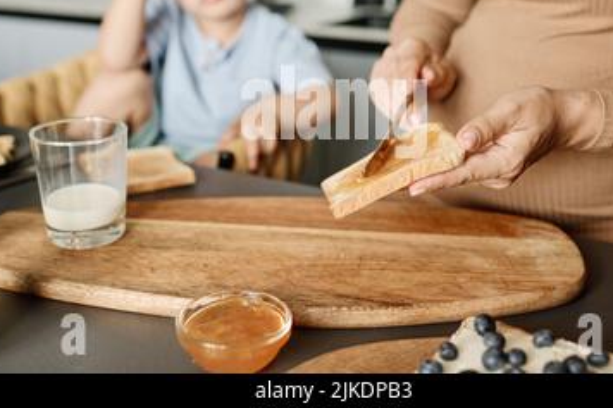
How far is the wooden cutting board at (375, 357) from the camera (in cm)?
76.1
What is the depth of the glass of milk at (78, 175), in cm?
99.1
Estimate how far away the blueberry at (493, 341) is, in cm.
71.9
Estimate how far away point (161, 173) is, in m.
1.231
